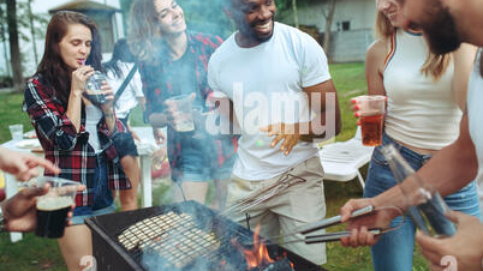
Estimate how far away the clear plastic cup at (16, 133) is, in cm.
506.2
